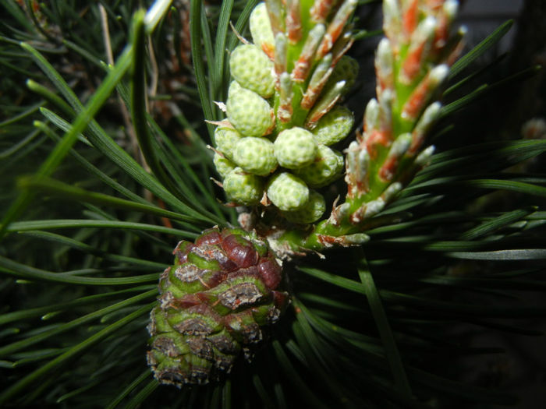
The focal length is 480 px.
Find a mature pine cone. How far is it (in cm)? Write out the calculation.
Position in the image: (213, 306)
Opposite edges: (164, 382), (257, 237)
Apparent size = sqrt((257 - 164)^2 + (382 - 237)^2) = 172 px
Physical size: about 3.0 cm
Depth = focal length * physical size / apparent size = 480 * 3.0 / 172 = 8.4 cm
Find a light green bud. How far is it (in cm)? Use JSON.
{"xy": [253, 69], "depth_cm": 7.2}
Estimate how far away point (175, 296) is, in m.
0.082
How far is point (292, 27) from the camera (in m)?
0.066
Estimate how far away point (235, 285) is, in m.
0.081
